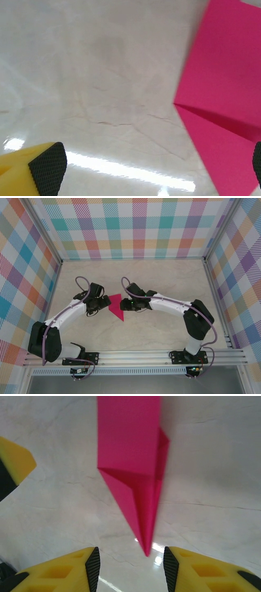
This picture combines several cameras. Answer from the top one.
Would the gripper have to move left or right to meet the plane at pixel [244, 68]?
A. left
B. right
B. right
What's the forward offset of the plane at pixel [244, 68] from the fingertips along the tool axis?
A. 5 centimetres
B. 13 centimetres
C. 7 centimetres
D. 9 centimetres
D. 9 centimetres
